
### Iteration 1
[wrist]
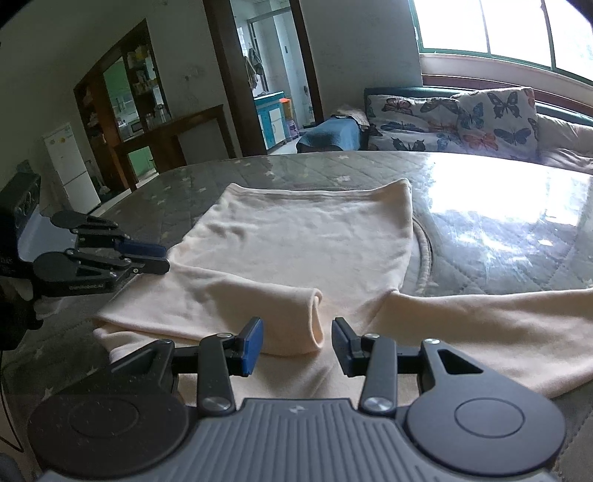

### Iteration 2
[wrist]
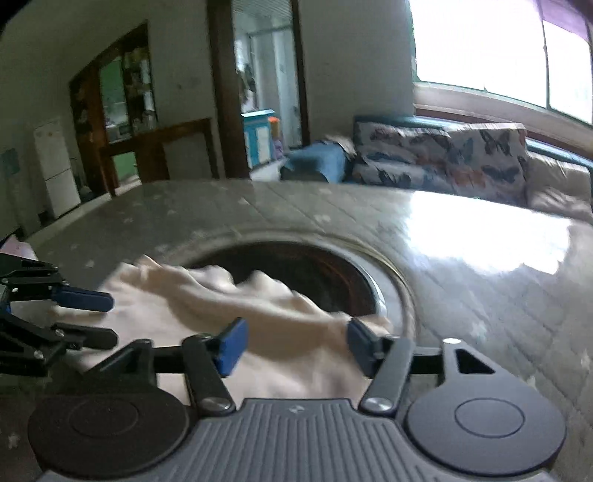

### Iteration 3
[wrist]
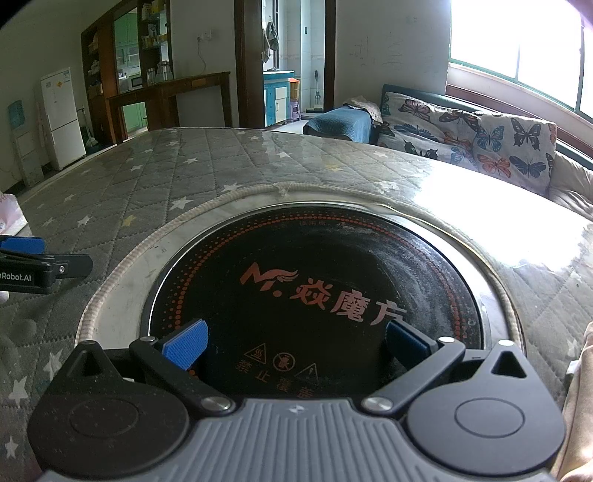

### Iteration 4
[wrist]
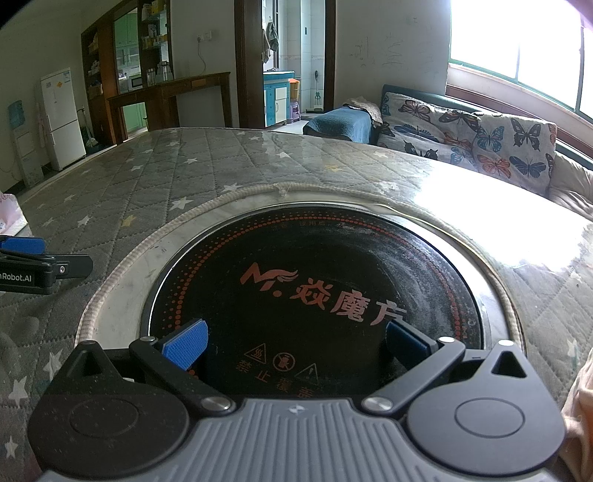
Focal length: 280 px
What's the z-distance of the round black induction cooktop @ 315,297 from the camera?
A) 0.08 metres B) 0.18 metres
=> B)
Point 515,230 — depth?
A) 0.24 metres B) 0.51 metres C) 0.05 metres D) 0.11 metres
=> A)
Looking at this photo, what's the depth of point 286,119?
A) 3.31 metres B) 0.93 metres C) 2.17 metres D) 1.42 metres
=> A)
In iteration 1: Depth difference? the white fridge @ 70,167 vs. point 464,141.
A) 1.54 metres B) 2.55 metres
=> A)
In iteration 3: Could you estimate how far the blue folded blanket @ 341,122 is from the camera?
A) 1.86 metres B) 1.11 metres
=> B)
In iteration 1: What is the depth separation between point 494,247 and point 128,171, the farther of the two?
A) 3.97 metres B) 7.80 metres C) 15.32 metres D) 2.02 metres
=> D)
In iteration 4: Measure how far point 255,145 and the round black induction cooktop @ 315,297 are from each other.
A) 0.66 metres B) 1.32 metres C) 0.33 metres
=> C)
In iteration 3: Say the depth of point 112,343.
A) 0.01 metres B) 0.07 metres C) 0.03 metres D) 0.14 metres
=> D)
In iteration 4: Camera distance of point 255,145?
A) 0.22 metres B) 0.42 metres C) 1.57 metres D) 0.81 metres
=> B)
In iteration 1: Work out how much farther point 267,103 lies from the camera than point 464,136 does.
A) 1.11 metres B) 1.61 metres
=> B)
